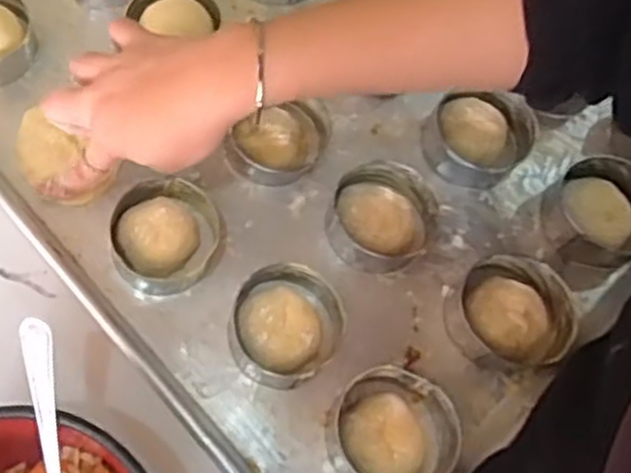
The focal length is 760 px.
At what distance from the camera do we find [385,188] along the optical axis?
469 millimetres

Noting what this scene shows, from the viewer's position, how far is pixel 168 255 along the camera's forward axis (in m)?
0.43

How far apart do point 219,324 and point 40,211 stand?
0.13 metres

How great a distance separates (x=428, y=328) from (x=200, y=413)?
141 mm

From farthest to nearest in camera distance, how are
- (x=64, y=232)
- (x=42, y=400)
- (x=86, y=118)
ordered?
(x=64, y=232) → (x=86, y=118) → (x=42, y=400)

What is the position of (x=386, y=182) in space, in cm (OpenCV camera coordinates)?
(4.0, -3.4, 47.4)

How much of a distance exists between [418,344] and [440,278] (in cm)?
4.2

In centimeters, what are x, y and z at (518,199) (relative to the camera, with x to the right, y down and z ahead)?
(12.2, -2.5, 50.0)

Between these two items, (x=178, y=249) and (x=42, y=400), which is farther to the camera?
(x=178, y=249)

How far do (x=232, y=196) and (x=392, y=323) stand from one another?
12.1 cm

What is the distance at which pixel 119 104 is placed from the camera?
0.38 meters

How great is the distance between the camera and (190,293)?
44.6cm

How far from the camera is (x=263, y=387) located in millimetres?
432

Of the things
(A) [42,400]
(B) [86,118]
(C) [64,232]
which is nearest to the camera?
(A) [42,400]

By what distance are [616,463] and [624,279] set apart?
0.27 meters

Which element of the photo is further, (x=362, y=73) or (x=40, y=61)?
(x=40, y=61)

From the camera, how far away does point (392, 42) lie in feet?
1.17

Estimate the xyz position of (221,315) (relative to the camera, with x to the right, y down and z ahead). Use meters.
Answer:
(-0.056, 0.046, 0.446)

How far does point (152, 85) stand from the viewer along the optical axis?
36.9 centimetres

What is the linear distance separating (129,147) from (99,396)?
0.14 metres

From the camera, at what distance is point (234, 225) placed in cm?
46.2

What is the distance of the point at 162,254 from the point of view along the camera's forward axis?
0.43m

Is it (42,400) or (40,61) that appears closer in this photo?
(42,400)
